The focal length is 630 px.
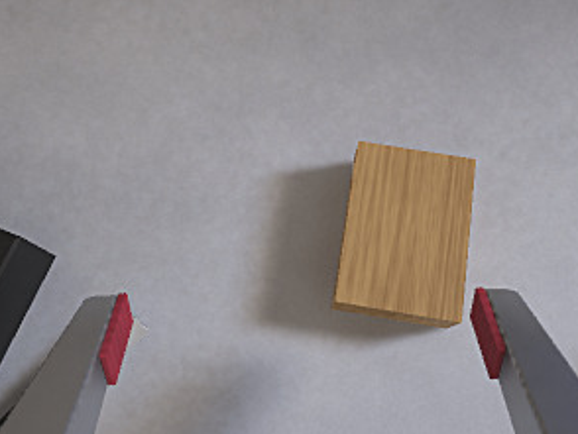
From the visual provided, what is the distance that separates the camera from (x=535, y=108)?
0.623ft

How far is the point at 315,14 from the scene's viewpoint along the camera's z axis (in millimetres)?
199

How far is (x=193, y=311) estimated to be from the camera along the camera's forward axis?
175mm

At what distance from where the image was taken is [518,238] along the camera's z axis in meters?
0.180

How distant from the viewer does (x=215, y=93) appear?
0.631ft

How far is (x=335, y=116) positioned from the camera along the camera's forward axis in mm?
190

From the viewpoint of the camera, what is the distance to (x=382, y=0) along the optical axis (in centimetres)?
20.0

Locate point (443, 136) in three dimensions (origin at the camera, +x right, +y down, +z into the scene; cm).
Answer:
(4.6, -2.5, 18.8)

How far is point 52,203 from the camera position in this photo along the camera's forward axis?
184 mm

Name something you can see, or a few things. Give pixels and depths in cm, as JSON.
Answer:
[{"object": "block", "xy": [405, 236], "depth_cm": 16.3}]

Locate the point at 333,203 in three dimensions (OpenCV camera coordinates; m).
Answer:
(0.013, -0.004, 0.183)
